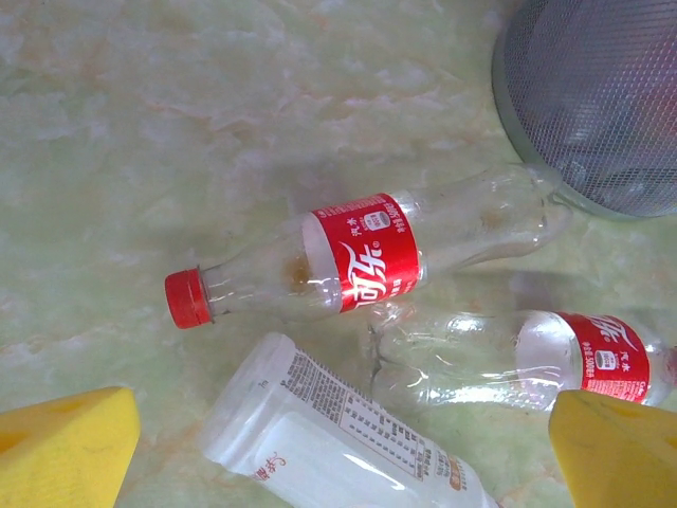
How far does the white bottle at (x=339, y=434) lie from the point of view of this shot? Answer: About 191 millimetres
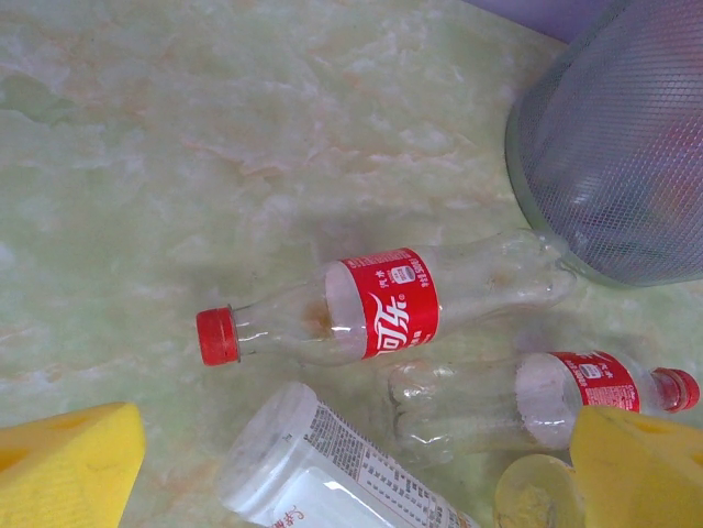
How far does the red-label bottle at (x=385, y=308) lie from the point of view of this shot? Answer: About 233 millimetres
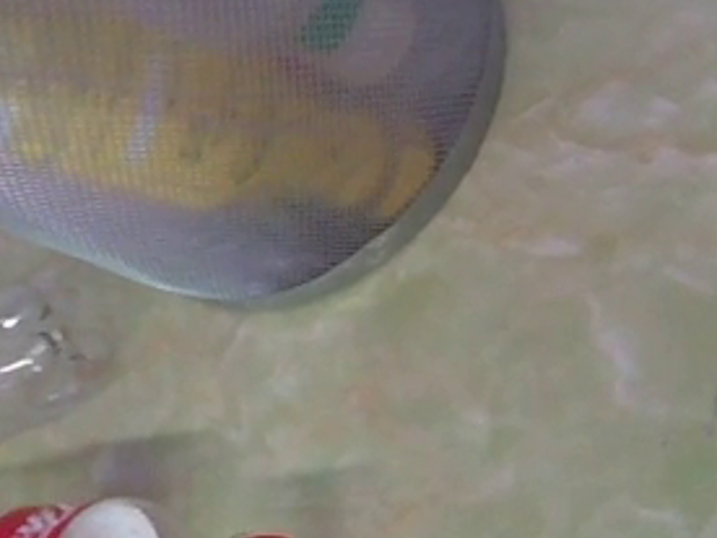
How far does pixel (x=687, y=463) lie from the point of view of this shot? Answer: About 332 millimetres
